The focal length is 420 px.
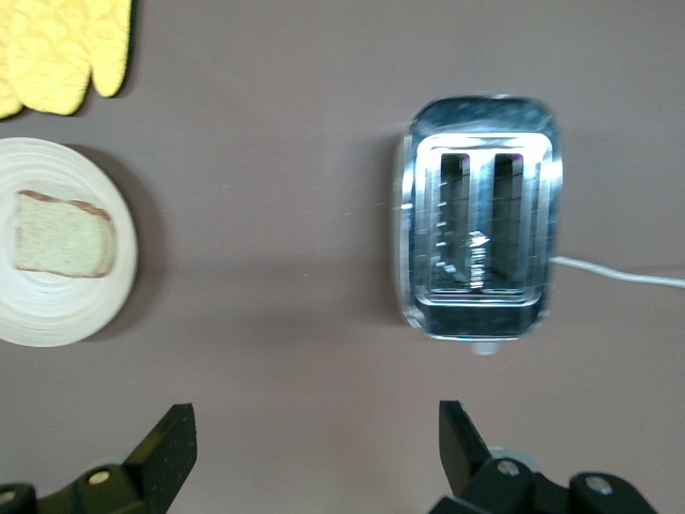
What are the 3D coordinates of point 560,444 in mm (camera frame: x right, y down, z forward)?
(327, 283, 623)

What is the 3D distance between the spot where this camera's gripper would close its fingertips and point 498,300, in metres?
0.306

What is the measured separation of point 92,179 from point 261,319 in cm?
30.9

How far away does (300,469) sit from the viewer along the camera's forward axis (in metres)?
0.653

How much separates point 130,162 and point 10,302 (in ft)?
0.924

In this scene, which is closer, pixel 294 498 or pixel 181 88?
pixel 181 88

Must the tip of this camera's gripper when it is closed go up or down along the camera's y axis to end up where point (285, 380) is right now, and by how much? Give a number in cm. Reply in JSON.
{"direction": "down", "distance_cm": 12.7}

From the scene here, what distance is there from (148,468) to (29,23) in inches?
27.44

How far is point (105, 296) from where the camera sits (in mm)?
610

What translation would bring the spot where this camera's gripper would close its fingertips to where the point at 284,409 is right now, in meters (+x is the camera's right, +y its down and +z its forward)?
(-0.084, 0.174, 0.477)

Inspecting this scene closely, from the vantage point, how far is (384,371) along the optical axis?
0.623 m

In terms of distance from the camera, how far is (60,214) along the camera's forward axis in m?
0.588

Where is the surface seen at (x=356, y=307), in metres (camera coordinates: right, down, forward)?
(0.017, 0.072, 0.613)

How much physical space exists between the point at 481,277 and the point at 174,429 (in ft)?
1.163

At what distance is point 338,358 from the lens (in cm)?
62.4

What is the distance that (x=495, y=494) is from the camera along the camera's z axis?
0.310 feet

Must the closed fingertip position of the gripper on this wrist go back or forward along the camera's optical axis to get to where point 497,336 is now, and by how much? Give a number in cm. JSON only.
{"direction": "forward", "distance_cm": 26.2}

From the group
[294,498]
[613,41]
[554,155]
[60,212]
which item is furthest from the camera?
[294,498]

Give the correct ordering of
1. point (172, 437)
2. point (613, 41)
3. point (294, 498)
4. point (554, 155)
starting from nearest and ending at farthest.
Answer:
point (172, 437) < point (554, 155) < point (613, 41) < point (294, 498)

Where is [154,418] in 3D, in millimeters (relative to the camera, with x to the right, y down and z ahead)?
(-304, 254, 655)

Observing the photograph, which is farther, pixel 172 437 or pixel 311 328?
pixel 311 328

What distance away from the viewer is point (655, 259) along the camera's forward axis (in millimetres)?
578

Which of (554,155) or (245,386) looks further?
(245,386)

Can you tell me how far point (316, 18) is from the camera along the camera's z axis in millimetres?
561

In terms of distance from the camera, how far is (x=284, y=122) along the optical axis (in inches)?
22.93

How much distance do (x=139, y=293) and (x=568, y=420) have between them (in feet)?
2.228

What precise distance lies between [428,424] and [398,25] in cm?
57.7
